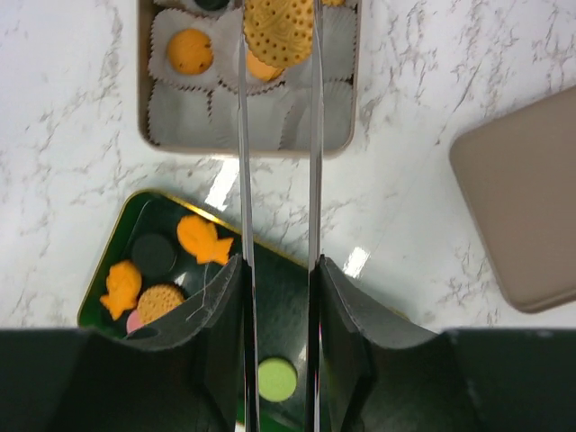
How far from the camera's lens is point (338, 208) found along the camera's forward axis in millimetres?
349

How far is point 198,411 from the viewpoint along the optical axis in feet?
0.215

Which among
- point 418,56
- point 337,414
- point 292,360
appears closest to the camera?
point 337,414

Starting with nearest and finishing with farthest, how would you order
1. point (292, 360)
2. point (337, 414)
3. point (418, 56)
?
point (337, 414), point (418, 56), point (292, 360)

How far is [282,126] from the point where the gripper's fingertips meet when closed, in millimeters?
198

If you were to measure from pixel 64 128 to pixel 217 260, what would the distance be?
213 millimetres

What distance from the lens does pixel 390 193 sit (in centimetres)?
34.4

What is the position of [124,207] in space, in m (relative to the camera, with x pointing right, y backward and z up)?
(-0.158, -0.342, 0.009)

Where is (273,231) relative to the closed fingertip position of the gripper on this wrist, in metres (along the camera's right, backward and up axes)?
(-0.011, -0.208, 0.006)

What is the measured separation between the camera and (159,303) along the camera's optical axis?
0.356 m

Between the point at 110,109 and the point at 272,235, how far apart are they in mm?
211

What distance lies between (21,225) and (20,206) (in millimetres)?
21

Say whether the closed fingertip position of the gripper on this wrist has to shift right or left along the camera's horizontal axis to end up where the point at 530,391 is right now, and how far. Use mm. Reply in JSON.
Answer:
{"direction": "right", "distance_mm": 23}

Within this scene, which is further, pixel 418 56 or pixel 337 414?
pixel 418 56

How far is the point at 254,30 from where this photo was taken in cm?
19.2

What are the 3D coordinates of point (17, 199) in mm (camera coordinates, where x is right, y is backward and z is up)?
(-291, -377, 19)

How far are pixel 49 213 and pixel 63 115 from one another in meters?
0.106

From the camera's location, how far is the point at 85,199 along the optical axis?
37.1 centimetres

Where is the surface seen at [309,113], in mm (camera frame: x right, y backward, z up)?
(22, -333, 98)

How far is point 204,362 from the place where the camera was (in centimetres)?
6.3

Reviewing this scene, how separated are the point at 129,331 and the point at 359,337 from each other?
0.366 metres

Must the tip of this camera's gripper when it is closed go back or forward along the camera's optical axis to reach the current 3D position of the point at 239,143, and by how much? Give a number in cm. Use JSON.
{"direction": "forward", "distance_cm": 16.6}

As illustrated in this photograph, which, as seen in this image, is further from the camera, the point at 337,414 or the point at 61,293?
the point at 61,293

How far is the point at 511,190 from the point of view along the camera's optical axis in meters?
0.332

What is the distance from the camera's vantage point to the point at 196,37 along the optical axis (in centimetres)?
33.0

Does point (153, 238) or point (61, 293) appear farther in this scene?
point (61, 293)

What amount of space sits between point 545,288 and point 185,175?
14.66 inches
